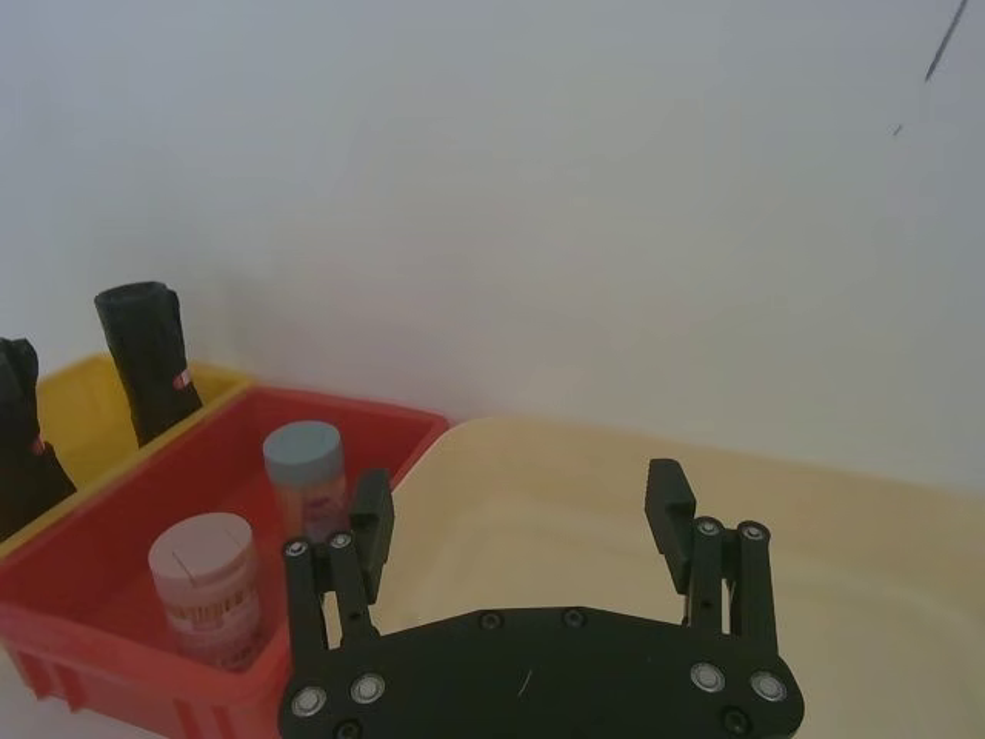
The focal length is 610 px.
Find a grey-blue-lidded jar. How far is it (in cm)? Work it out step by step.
Position in the image: (302, 453)
Edge pixels: (275, 485), (343, 477)
Span in the image = sqrt((343 - 275)^2 + (485 - 477)^2) = 68 px
Actual span ≈ 4.3 cm
Depth = focal length * actual span / span in the image = 610 * 4.3 / 68 = 38.6 cm
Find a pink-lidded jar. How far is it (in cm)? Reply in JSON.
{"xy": [203, 561], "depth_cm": 29.6}
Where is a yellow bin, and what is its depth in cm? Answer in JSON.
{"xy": [83, 408], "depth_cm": 50.3}
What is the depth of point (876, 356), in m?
0.349
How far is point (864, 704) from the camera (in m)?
0.319
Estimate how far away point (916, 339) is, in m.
0.337
